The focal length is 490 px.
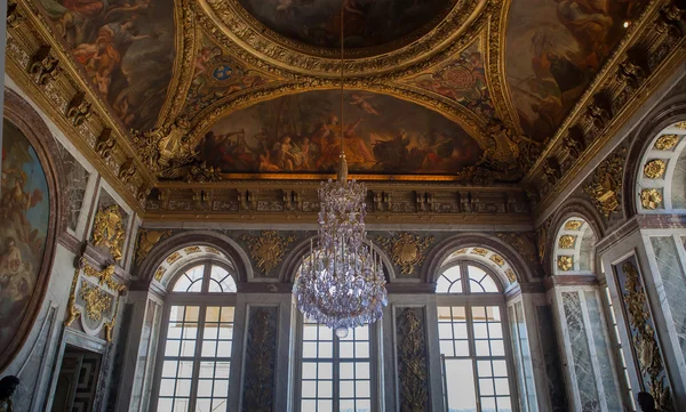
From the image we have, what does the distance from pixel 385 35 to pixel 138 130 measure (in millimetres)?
5306

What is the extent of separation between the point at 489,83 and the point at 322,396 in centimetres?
722

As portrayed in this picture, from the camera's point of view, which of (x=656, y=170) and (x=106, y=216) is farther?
(x=106, y=216)

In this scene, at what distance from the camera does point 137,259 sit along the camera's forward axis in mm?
10328

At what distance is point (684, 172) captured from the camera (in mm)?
7148

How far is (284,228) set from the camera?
10719mm

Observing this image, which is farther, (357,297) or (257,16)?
(257,16)

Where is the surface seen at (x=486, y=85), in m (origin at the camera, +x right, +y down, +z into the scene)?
(2.97, -2.50, 10.03)

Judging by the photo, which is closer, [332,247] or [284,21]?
[332,247]

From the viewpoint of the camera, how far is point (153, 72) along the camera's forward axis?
9312mm

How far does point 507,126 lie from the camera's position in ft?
34.3

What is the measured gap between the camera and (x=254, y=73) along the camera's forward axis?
1003 cm

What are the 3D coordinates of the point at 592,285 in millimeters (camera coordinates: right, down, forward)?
(4929, 1579, 9578)

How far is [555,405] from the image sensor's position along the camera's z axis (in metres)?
9.09

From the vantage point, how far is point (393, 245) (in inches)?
418

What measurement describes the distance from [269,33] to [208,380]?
7.21 meters

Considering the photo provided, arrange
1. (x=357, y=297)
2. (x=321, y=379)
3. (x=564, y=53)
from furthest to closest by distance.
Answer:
1. (x=321, y=379)
2. (x=564, y=53)
3. (x=357, y=297)

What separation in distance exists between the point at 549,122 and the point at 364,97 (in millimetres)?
3834

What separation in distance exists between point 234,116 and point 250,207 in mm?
2046

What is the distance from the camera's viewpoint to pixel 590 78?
8070mm

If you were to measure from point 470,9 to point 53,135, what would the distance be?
7.23m

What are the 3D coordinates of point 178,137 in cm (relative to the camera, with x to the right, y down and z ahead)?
(-356, -149, 1055)

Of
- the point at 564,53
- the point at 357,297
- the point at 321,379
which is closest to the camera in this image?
the point at 357,297
